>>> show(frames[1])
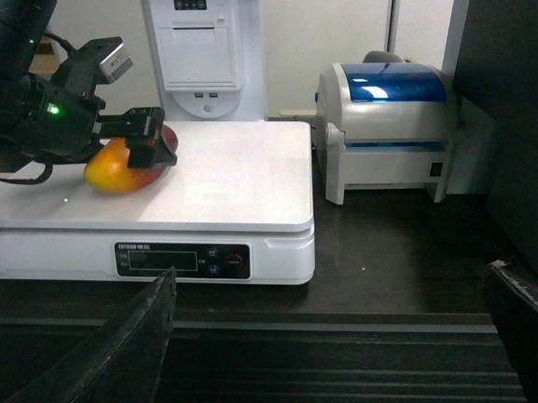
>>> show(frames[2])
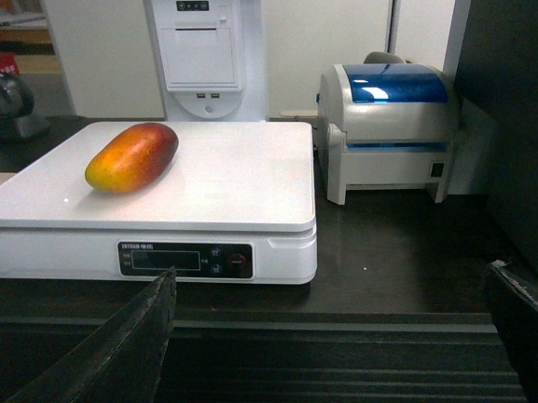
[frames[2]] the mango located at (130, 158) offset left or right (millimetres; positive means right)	-174
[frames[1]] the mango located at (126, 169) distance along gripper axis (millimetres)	256
